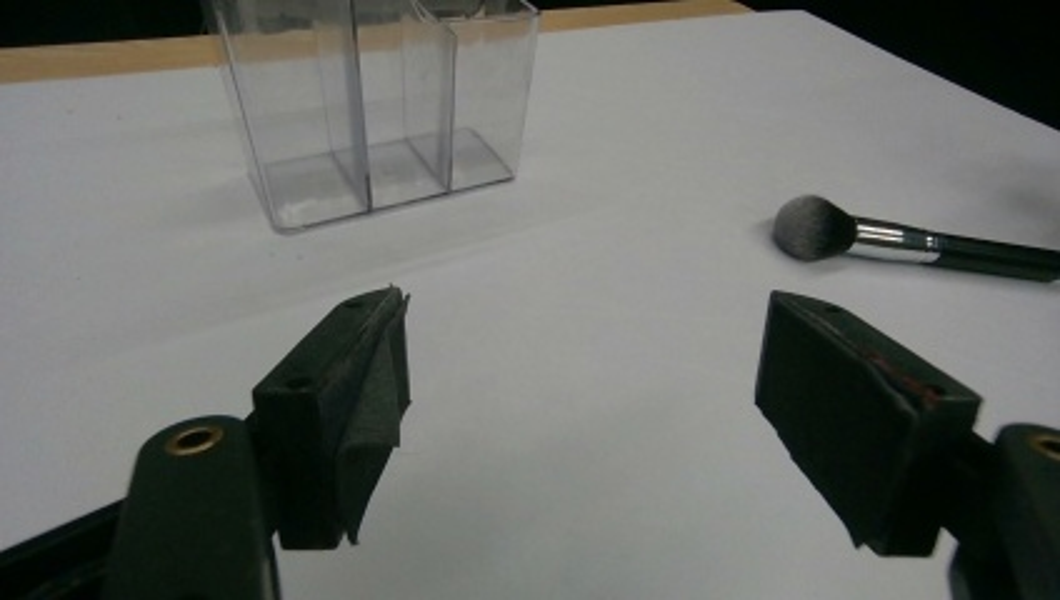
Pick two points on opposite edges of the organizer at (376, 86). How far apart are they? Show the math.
True size ≈ 12.6 cm
Edges: (238, 116), (523, 116)
Size in the image = 523 - 238 = 285 px
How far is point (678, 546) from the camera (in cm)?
16.6
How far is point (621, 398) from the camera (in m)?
0.202
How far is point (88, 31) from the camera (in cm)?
124.8
